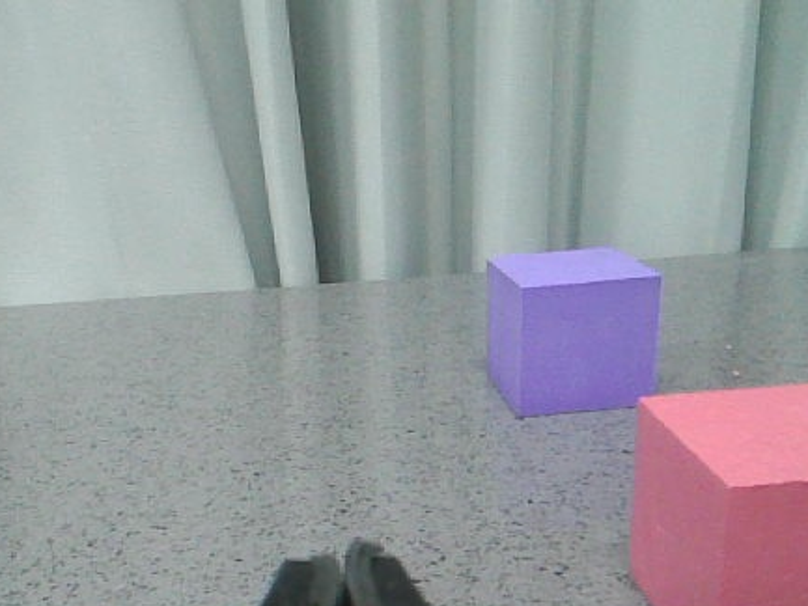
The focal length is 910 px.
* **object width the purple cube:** 76 mm.
